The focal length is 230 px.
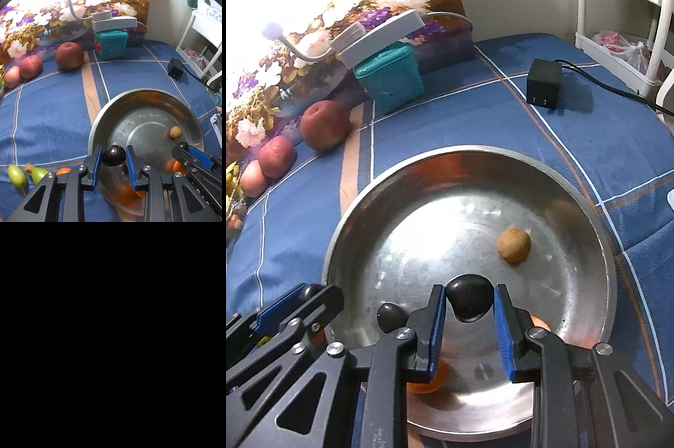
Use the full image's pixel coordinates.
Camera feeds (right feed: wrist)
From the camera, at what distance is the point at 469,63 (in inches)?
11.69

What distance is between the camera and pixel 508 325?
81 mm

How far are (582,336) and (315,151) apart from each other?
40.5 centimetres

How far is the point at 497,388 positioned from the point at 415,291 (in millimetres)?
104

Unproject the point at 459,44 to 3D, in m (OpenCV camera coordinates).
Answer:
(0.009, -0.287, 0.276)

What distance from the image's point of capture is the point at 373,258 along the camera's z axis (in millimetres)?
199

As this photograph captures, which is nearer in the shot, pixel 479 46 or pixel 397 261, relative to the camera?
pixel 397 261

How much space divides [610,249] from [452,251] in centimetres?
12.3

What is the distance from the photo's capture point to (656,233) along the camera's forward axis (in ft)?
0.46

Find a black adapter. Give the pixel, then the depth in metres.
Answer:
(543,82), 0.194 metres

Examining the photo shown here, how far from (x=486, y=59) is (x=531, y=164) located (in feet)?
0.86

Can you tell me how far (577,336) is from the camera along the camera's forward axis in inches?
4.90

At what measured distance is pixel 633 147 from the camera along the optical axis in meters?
0.18

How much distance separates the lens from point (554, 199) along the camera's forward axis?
15.8 cm

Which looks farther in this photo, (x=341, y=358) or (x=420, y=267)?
(x=420, y=267)

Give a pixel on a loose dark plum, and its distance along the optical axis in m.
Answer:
(392,317), 0.158 m

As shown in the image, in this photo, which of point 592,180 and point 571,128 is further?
point 571,128

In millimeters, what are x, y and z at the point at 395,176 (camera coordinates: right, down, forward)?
(-49, -42, 194)

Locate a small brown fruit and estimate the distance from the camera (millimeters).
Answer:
(513, 245), 153 millimeters

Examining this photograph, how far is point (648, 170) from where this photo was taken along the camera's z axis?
16.3 cm
